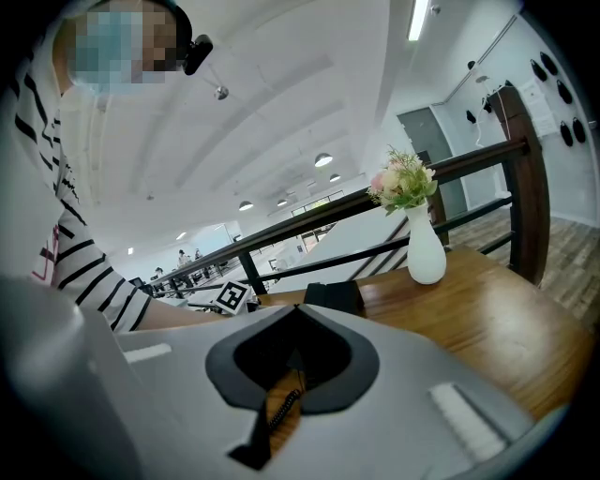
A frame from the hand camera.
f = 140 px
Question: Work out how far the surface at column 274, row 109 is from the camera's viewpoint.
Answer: About 2566 mm.

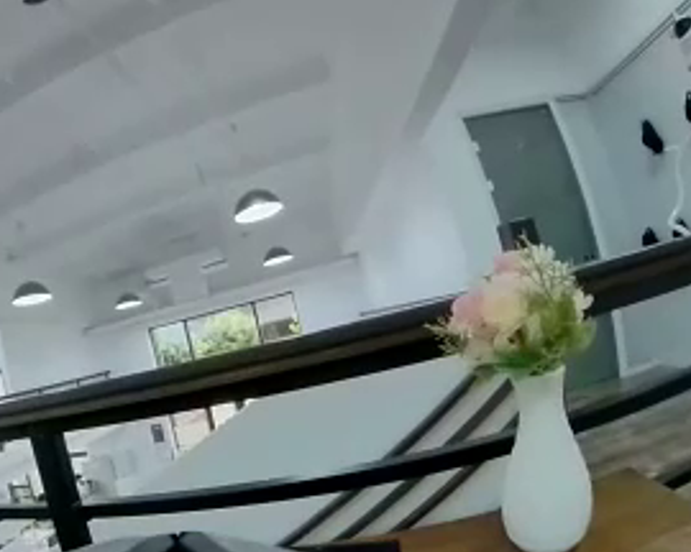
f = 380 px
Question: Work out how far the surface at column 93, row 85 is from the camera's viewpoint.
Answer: About 2923 mm.

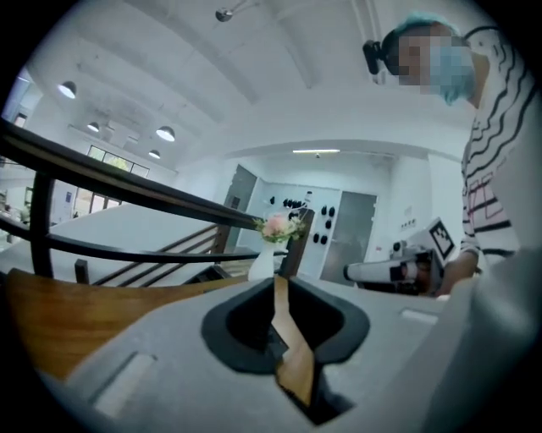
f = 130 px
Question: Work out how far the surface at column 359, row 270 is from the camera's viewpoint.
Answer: About 152 mm.

